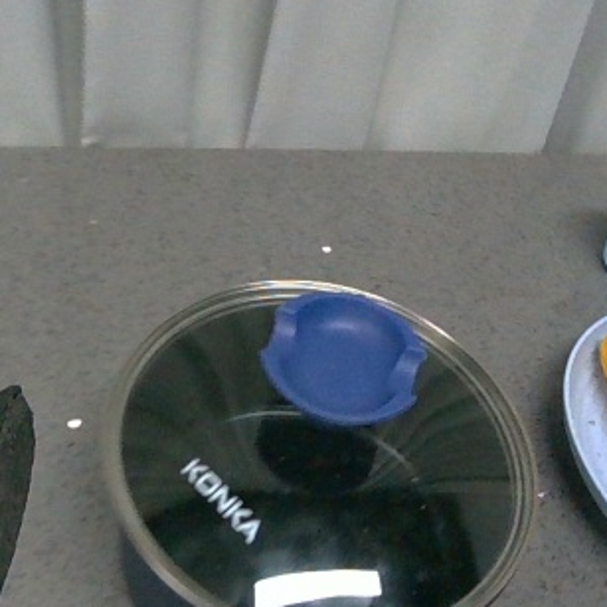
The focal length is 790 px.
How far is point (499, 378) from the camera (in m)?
0.476
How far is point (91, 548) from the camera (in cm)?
35.4
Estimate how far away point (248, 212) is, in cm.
56.3
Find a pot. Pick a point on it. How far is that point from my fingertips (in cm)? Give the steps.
Where the fingertips would meet: at (363, 418), depth ≈ 10.2 cm
Pot: at (321, 471), depth ≈ 29.6 cm
Forward = object depth - fingertip depth = 29.6 - 10.2 = 19.4 cm
Right of the fingertips ≈ 0.4 cm
Down from the fingertips ≈ 5.5 cm
Total distance = sqrt(forward^2 + right^2 + down^2) = sqrt(19.4^2 + 0.4^2 + 5.5^2) = 20.2 cm
